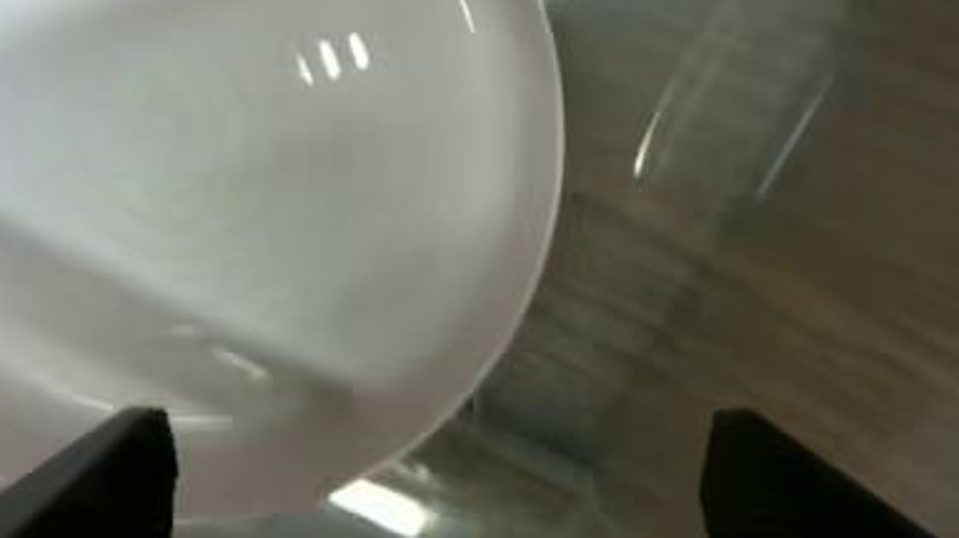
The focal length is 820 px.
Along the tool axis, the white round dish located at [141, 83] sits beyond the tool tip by 4 in.
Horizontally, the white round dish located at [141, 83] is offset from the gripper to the left.
